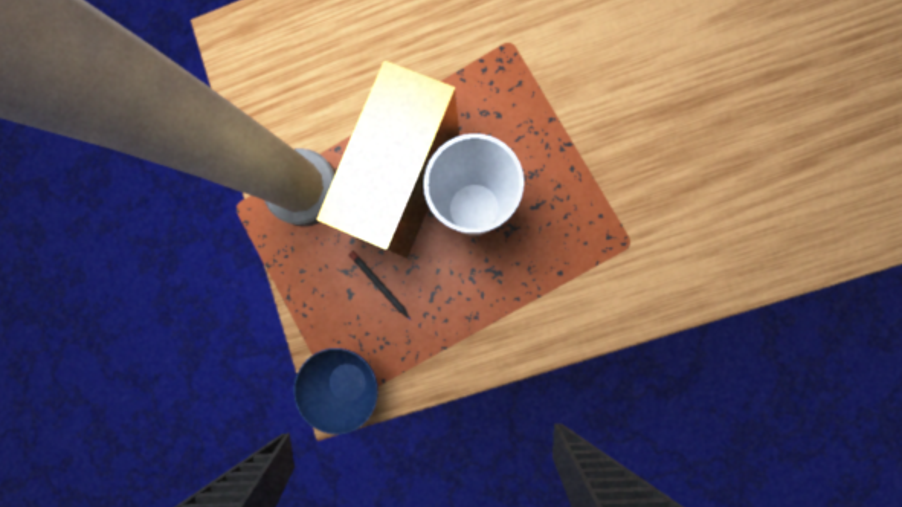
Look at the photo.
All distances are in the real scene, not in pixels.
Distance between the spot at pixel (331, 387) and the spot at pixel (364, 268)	14.7 cm
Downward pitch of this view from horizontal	83°
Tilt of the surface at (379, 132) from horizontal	0°
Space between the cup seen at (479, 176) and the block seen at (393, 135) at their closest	0.7 cm
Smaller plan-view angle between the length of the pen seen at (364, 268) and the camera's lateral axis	48°
